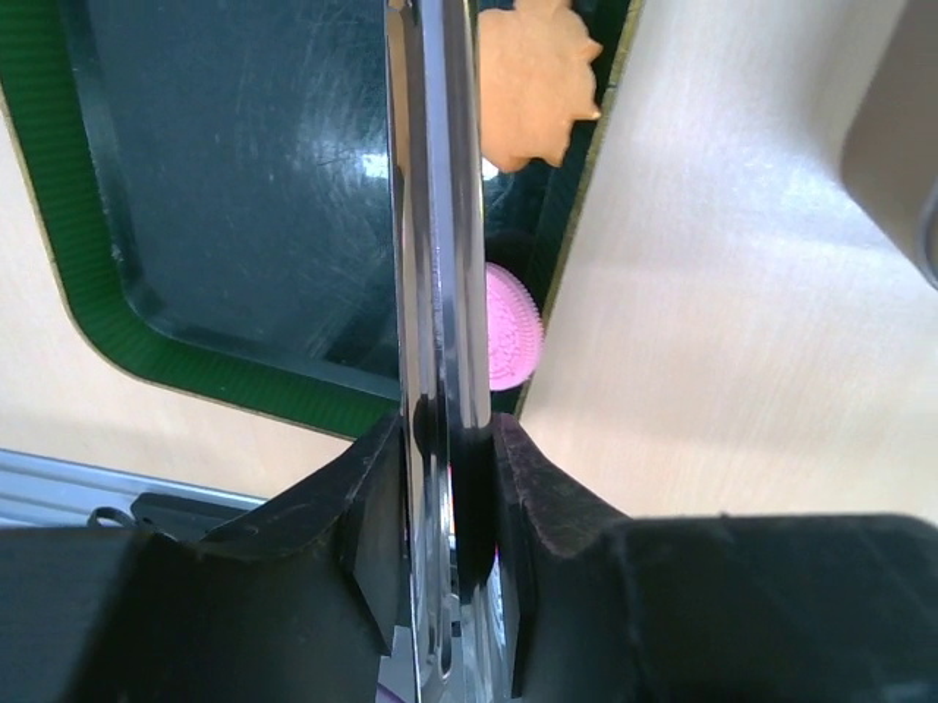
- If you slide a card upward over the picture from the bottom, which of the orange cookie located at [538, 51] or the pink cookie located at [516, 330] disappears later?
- The orange cookie
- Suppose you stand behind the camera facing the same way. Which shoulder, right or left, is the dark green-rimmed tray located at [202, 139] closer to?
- Left
